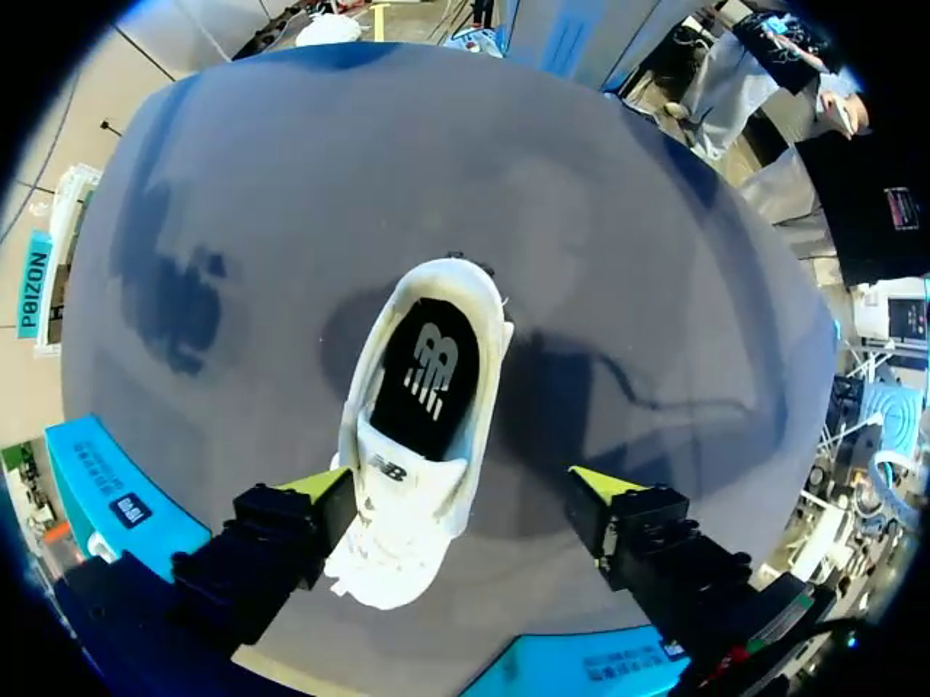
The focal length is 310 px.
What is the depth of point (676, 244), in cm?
24.2
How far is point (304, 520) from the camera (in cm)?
6.1
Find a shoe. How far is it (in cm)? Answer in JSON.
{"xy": [414, 481], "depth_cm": 13.8}
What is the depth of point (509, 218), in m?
0.235
